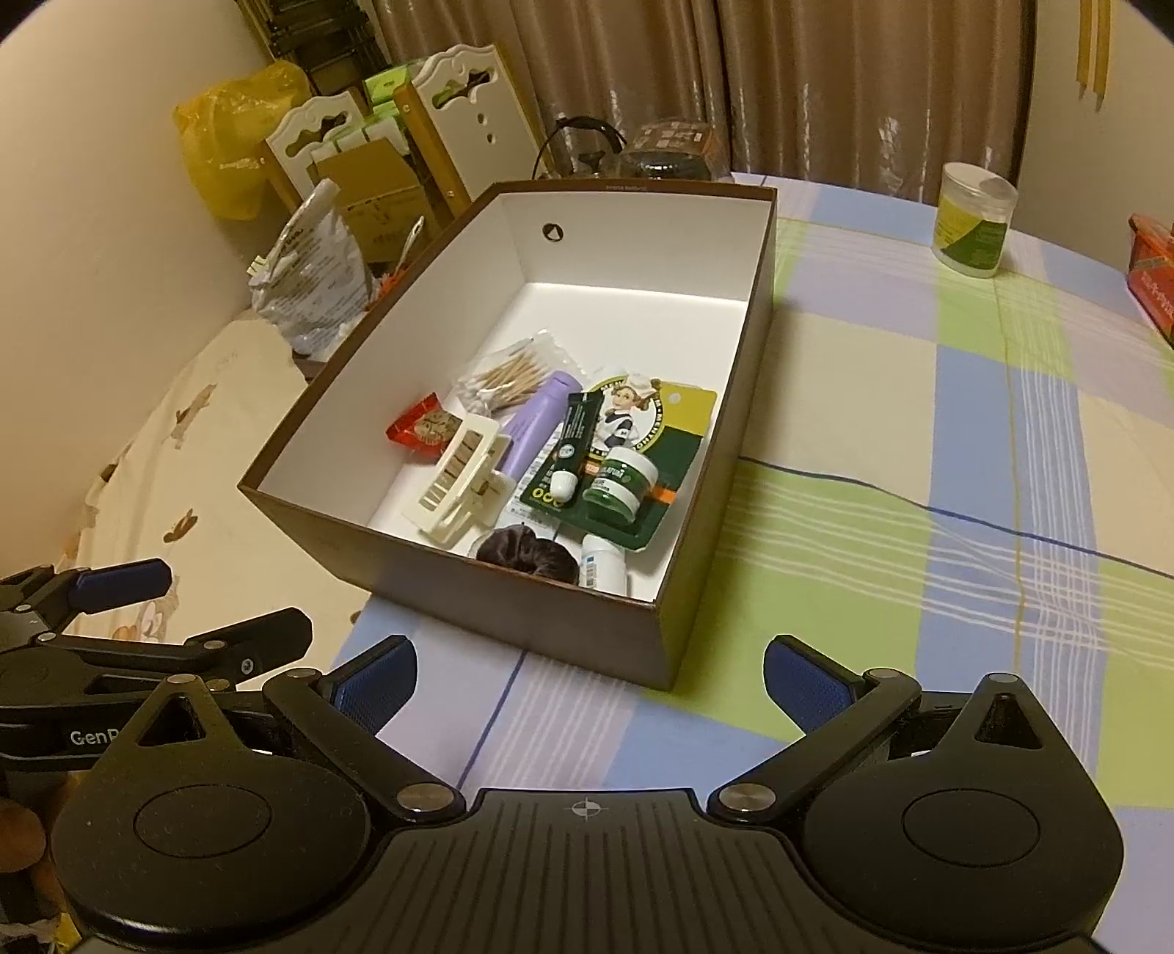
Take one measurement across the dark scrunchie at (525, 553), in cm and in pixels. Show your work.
Physical span ≈ 5.5 cm
Edge pixels: (485, 538), (577, 563)
Span in pixels = √((577 − 485)² + (563 − 538)²) = 95 px
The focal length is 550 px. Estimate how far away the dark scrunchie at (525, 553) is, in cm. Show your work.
Depth = focal length × physical span ÷ span in pixels = 550 × 5.5 ÷ 95 = 31.8 cm
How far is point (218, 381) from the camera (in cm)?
114.1
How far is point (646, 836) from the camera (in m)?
0.051
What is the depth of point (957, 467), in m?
0.325
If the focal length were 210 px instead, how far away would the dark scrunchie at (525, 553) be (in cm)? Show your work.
Depth = focal length × physical span ÷ span in pixels = 210 × 5.5 ÷ 95 = 12.2 cm
